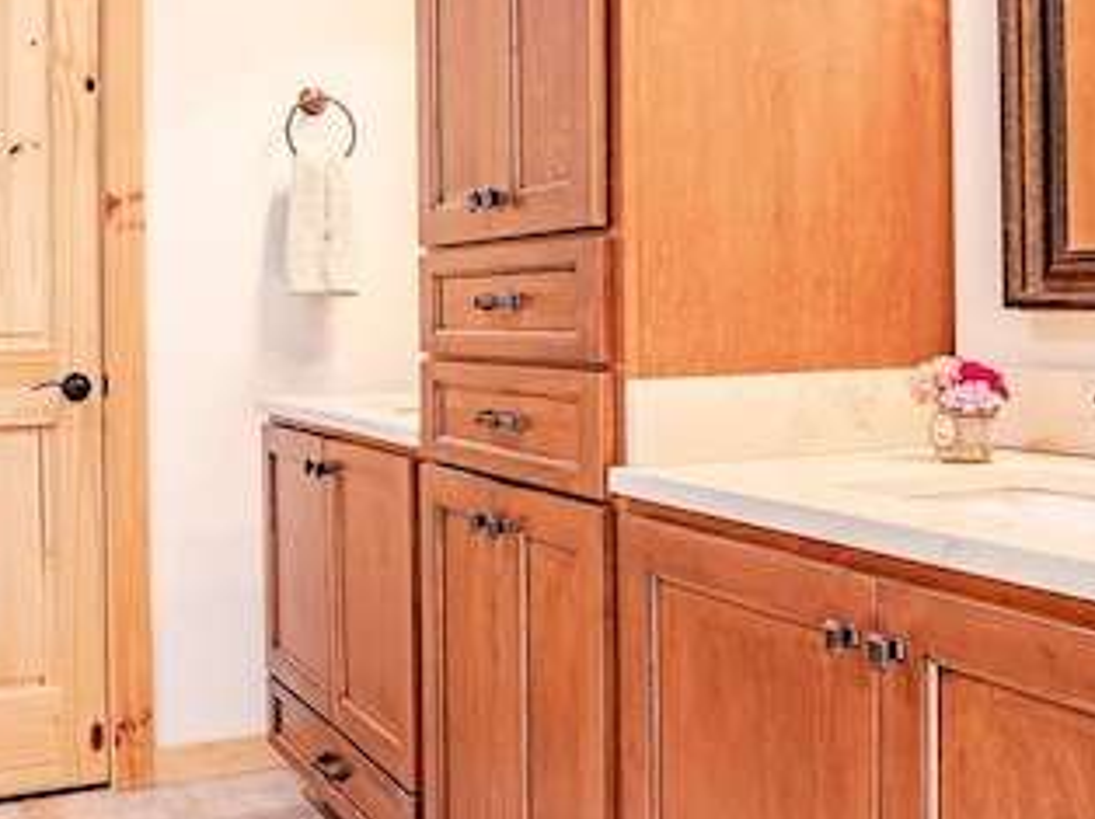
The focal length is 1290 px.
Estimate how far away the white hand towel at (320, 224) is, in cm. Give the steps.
Opposite edges: (321, 156), (321, 296)
Physical size ≈ 35.0 cm
Size in pixels = 296 − 156 = 140 px
Depth = focal length × physical size / size in pixels = 1290 × 35.0 / 140 = 322.5 cm
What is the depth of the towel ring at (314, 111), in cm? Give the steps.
Opposite edges: (283, 124), (357, 124)
Physical size ≈ 19.4 cm
Size in pixels = 357 − 283 = 74 px
Depth = focal length × physical size / size in pixels = 1290 × 19.4 / 74 = 338.2 cm
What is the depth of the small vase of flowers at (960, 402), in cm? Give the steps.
Opposite edges: (958, 356), (958, 462)
Physical size ≈ 14.4 cm
Size in pixels = 462 − 356 = 106 px
Depth = focal length × physical size / size in pixels = 1290 × 14.4 / 106 = 175.2 cm
